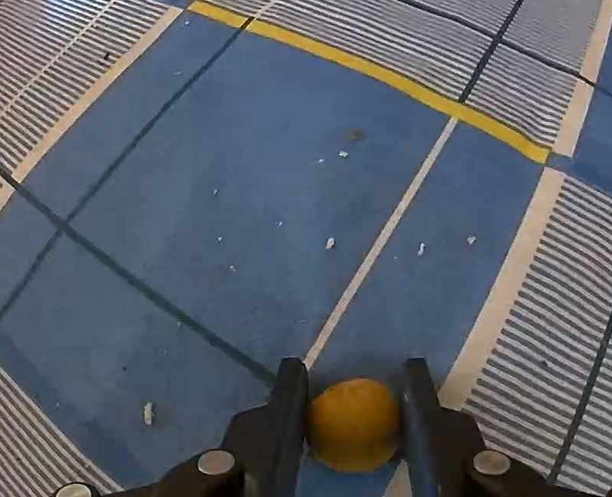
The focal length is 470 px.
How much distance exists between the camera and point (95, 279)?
14.1cm

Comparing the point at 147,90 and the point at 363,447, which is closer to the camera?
the point at 363,447

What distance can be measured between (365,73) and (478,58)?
0.046m

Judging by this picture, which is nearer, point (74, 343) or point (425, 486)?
point (425, 486)

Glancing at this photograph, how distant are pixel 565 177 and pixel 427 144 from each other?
0.164 feet

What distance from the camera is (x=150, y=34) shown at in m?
0.187

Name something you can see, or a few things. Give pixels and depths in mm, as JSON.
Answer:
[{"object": "small yellow fruit", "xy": [352, 424], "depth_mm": 106}, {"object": "blue checked cloth", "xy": [363, 96], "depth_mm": 163}]

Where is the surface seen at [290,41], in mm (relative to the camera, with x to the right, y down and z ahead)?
(-7, -83, 177)

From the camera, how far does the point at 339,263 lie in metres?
0.138

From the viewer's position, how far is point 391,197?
14.6 cm

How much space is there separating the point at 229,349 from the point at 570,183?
122 mm

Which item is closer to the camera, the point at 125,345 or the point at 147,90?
the point at 125,345

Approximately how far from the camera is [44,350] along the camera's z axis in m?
0.132

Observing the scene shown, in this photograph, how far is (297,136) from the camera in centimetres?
15.8

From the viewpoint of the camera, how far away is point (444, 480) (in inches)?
2.90

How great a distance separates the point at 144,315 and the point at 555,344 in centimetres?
12.2

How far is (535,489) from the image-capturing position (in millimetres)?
66

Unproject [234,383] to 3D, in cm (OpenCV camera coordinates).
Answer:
(-2.0, 3.7, 12.6)
